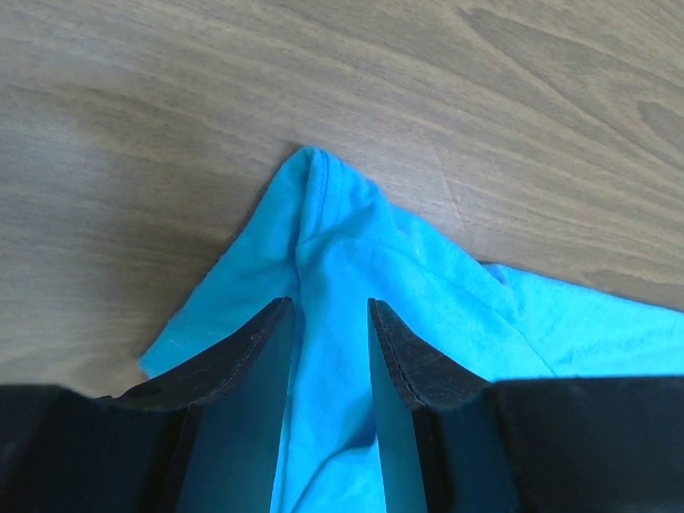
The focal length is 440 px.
Q1. The spot at pixel (18, 312) further away than the spot at pixel (612, 139)?
[a] Yes
[b] No
A1. b

Q2. From this vantage point, how far off is the spot at pixel (288, 160)?
[a] 31.2 cm
[b] 8.2 cm
[c] 4.2 cm
[d] 15.9 cm
A2. d

Q3. From this vantage point, how far off is the spot at pixel (662, 26)?
[a] 22.0 cm
[b] 39.2 cm
[c] 124.4 cm
[d] 69.8 cm
A3. a

Q4. If I'm looking through this camera, how far away is the spot at pixel (22, 327)?
[a] 14.3 cm
[b] 21.2 cm
A4. a

